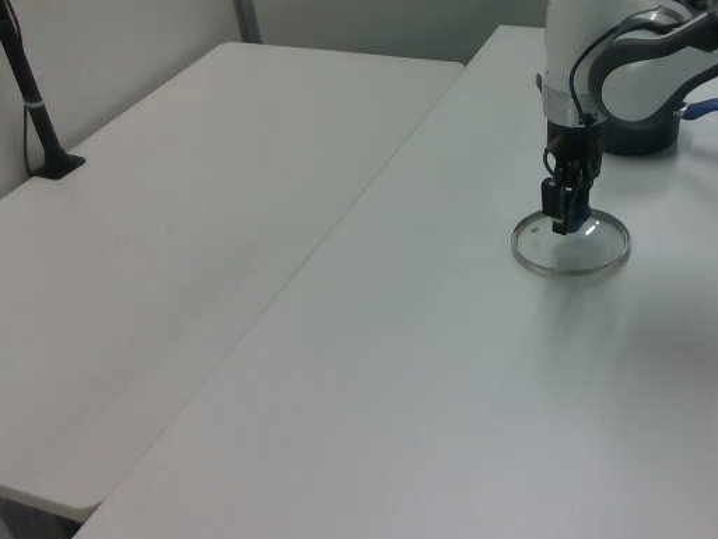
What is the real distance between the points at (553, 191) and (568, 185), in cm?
4.1
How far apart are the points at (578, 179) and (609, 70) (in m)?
0.238
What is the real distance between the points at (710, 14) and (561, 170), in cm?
30.8
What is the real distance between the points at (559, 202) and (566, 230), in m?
0.072
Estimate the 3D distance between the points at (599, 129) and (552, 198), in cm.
10.7
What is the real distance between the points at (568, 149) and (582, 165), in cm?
6.4
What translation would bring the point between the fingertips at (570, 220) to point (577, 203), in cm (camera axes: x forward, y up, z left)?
1.6, 2.5, -1.2
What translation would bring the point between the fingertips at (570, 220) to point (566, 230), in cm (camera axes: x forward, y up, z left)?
-3.4, -1.5, 1.1
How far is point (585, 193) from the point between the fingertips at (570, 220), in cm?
4.3
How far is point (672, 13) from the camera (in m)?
0.964
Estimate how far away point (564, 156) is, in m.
1.099
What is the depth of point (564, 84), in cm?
102.9
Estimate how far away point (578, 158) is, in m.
1.097
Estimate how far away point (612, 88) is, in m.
0.913
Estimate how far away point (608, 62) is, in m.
0.913
